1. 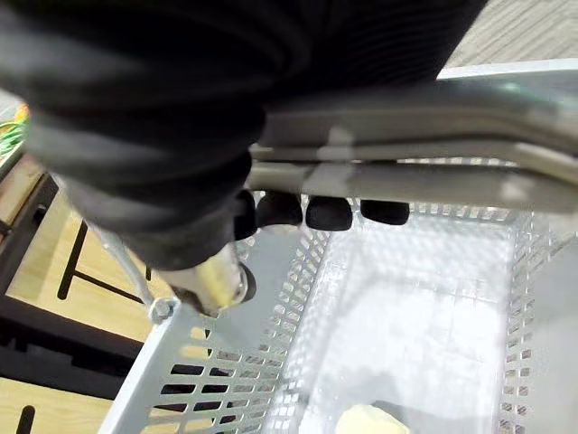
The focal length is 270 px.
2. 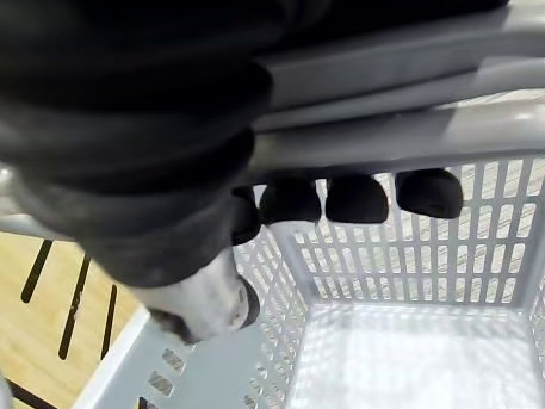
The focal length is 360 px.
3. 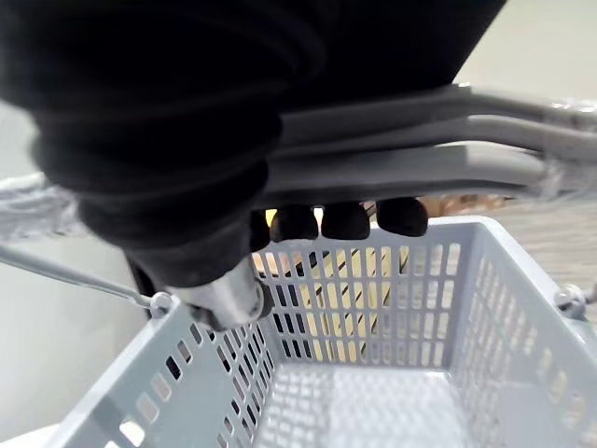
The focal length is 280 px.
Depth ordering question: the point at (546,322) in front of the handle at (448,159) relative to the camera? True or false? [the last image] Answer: false
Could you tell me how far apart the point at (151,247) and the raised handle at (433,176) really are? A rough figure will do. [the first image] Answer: 7 centimetres
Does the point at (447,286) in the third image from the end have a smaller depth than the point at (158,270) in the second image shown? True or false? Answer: false
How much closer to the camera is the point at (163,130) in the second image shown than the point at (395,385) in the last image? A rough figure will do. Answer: 28 centimetres
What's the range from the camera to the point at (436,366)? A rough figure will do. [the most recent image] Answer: 34 centimetres
